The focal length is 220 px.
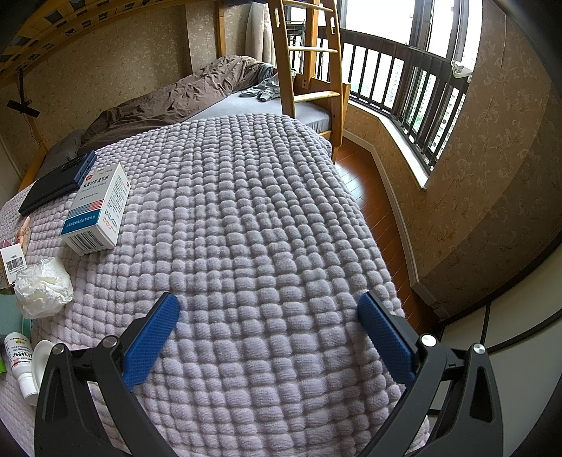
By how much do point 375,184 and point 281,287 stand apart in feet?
5.217

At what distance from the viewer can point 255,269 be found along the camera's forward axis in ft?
0.410

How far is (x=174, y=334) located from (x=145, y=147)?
0.219m

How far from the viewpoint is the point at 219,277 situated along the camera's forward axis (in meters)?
0.122

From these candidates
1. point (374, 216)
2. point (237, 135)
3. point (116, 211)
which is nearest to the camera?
point (116, 211)

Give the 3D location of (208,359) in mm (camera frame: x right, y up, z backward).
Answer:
(-32, -62, -95)

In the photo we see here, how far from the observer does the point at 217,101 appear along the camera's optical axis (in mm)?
1312

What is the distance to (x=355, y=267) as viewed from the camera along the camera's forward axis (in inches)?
4.90

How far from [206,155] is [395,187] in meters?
1.424

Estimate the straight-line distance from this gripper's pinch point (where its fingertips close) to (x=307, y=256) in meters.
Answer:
0.033

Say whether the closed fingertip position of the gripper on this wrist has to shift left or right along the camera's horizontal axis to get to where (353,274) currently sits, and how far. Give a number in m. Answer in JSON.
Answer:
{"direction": "right", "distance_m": 0.048}

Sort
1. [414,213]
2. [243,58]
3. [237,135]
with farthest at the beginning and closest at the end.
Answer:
[243,58] → [414,213] → [237,135]

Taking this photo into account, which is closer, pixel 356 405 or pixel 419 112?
pixel 356 405

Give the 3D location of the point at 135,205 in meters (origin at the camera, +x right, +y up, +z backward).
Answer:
(-0.114, 0.027, -0.157)

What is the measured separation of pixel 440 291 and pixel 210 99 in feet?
6.129

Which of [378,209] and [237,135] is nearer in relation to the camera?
[237,135]

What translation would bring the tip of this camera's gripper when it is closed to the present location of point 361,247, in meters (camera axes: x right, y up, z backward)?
(0.059, 0.030, -0.005)

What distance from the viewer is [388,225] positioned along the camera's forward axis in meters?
1.226

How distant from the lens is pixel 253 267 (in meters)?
0.126

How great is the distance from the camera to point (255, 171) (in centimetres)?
17.7

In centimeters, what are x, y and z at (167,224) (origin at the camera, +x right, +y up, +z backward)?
(-7.5, 0.9, -14.6)

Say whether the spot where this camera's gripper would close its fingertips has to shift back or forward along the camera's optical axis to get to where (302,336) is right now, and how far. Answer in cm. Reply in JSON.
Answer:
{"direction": "back", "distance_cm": 2.7}

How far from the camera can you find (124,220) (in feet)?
0.486

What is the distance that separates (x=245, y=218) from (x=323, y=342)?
93mm

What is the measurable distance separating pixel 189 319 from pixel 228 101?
1.593 meters

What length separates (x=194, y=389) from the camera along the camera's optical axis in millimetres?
85
